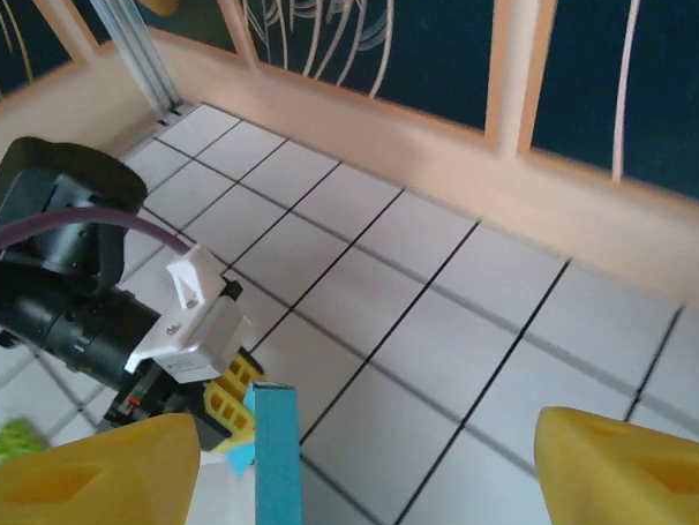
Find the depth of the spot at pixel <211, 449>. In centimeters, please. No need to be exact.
30 centimeters
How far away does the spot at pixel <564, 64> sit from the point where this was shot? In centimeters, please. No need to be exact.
32 centimeters
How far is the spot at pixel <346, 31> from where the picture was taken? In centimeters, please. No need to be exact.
43 centimeters
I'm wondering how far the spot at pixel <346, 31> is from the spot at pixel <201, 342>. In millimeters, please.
334 millimeters
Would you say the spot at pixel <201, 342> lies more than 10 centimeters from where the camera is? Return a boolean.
True
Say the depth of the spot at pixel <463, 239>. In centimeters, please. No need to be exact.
48 centimeters
